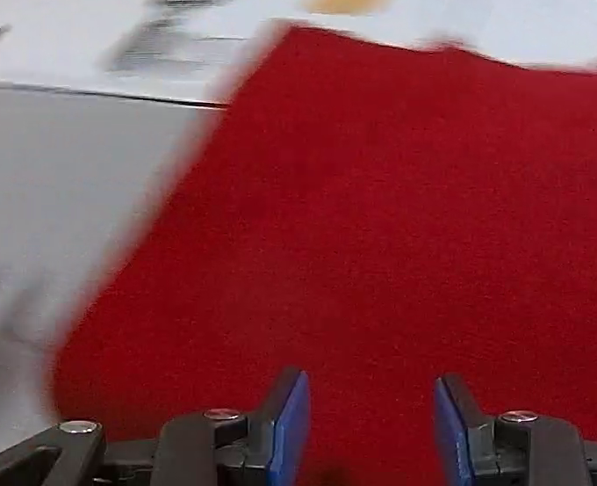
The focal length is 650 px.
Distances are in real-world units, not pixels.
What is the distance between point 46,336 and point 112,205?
9.7 centimetres

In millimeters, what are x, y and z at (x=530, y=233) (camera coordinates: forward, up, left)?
(292, 4, -107)

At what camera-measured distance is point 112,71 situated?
0.51 metres

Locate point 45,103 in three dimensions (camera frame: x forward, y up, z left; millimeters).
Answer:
(501, 111, 207)

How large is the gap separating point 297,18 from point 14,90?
9.96 inches

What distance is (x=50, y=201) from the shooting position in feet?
1.35

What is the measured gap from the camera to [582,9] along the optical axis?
442mm

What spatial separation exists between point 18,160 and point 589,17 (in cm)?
43.4

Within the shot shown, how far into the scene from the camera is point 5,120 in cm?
49.9

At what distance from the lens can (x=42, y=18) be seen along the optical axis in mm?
625

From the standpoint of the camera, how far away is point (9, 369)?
0.32m

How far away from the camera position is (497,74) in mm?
381

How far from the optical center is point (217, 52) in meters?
0.49

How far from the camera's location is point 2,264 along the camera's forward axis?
1.254 ft

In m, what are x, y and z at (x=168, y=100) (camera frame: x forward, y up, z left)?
(0.462, 0.101, 0.095)
